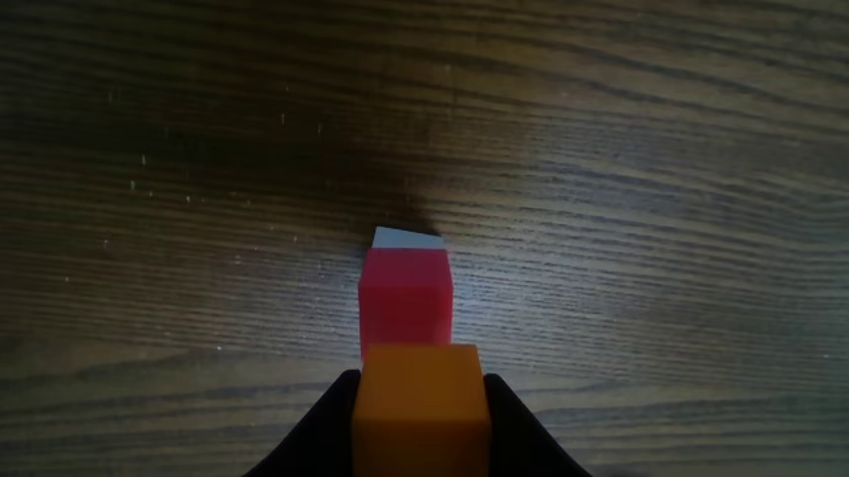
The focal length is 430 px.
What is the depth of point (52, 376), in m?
0.18
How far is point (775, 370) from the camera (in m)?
0.19
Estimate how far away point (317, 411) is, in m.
0.08
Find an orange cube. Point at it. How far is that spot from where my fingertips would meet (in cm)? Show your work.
Where the fingertips would meet: pixel (416, 398), depth ≈ 9.6 cm
Orange cube: pixel (419, 425), depth ≈ 7.7 cm
Forward = object depth − fingertip depth = 7.7 − 9.6 = -1.9 cm
Right of the fingertips ≈ 0.1 cm
Down from the fingertips ≈ -0.2 cm
Straight-line distance = √(forward² + right² + down²) = √((-1.9)² + 0.1² + (-0.2)²) = 1.9 cm
